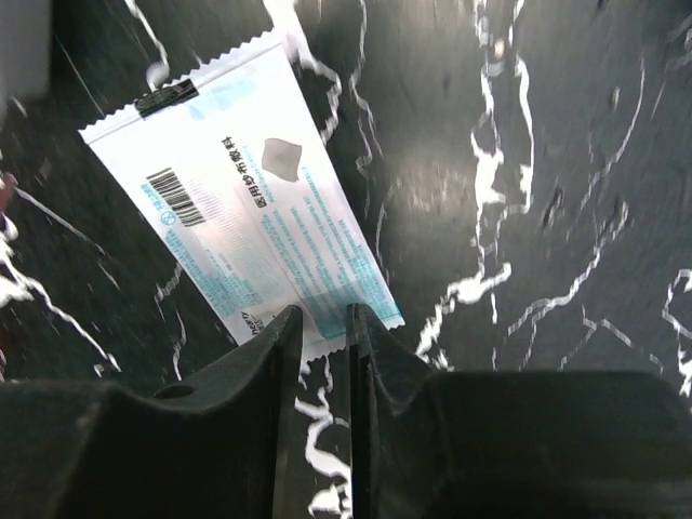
1. Estimate how much forward motion is left before the fingertips draw even with the paper packet @ (227,170). Give it in metres.
0.020 metres
2. Is the paper packet @ (227,170) located at the right of the gripper, in this picture?
[a] Yes
[b] No
[b]
